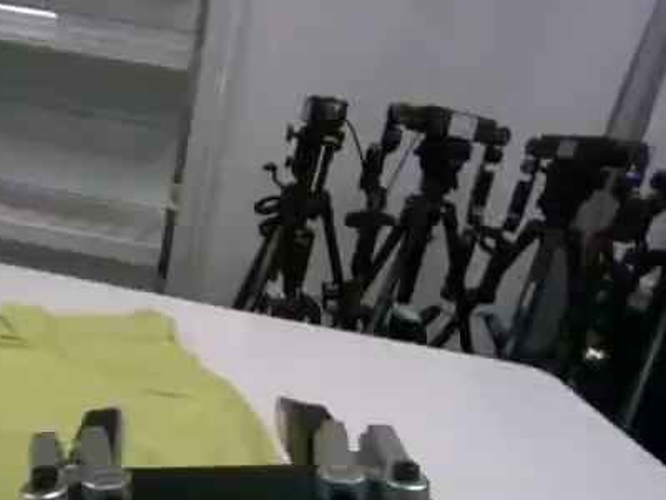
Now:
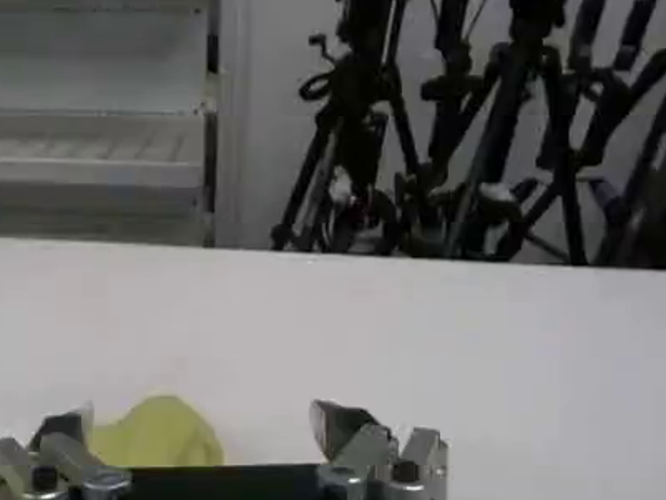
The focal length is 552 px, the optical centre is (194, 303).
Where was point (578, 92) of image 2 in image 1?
[473, 242]
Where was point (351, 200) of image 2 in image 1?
[281, 296]
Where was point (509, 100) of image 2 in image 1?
[416, 238]
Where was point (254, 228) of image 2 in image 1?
hidden
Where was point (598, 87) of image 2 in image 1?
[491, 241]
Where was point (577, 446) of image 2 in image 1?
[351, 425]
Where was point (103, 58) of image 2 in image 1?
[96, 154]
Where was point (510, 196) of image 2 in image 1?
[417, 318]
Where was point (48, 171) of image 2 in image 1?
[32, 234]
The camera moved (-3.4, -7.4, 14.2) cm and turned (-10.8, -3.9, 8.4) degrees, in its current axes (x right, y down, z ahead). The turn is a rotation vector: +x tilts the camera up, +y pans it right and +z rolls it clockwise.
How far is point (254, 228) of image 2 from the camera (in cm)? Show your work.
Same point in image 1: hidden, so can't triangulate
Depth ≈ 141.7 cm
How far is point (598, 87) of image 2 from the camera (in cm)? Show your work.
Same point in image 1: (491, 241)
Lens distortion: too large to triangulate
Depth ≈ 103.4 cm
